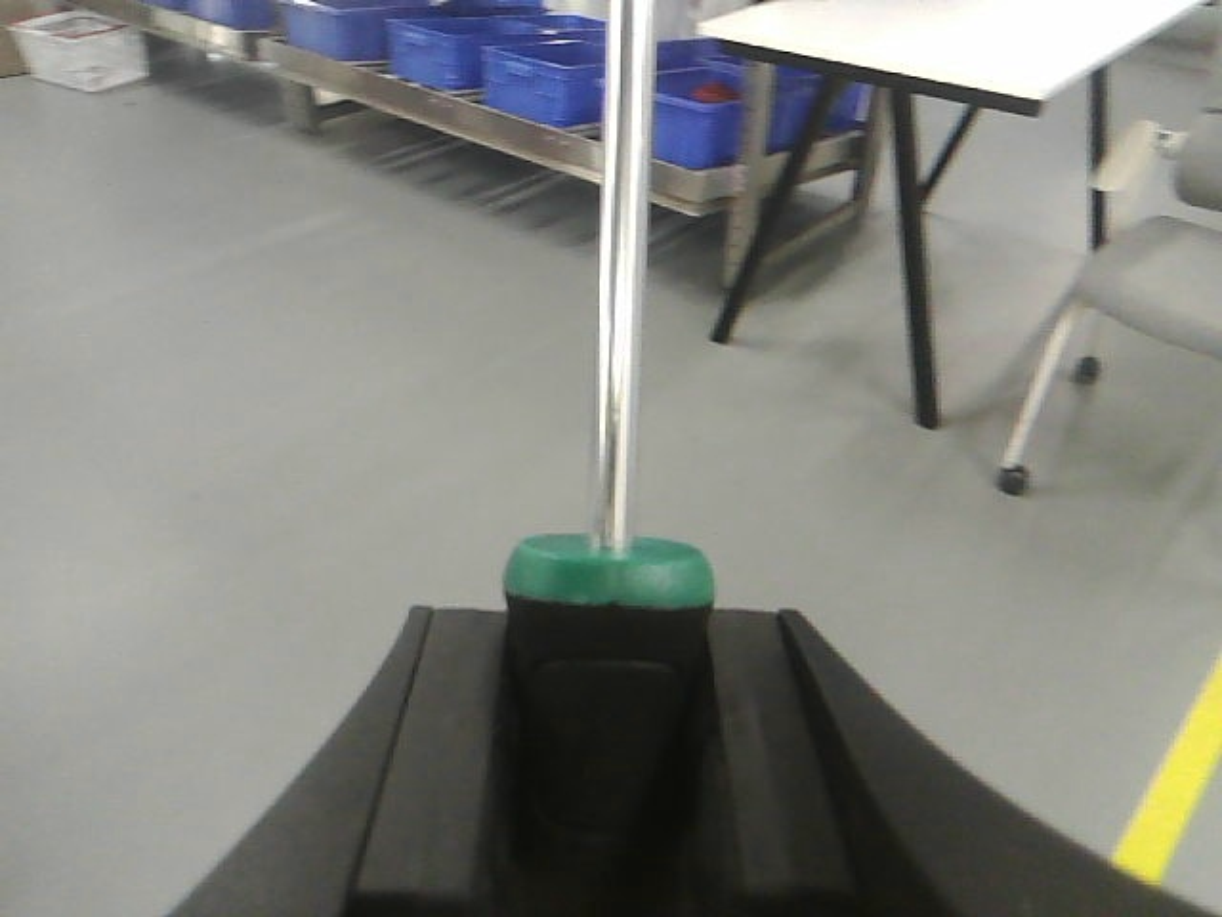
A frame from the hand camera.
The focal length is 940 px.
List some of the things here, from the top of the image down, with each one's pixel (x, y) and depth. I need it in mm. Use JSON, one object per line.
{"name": "white box", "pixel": [79, 50], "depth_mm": 4029}
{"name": "blue plastic bin", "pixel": [436, 52], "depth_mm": 2860}
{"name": "white table", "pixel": [1014, 56], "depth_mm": 1733}
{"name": "metal rack", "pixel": [304, 75], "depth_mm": 3208}
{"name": "blue plastic bin", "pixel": [548, 83], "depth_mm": 2562}
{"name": "red object", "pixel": [711, 92], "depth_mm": 2663}
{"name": "gray rolling chair", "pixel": [1159, 277], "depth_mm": 1639}

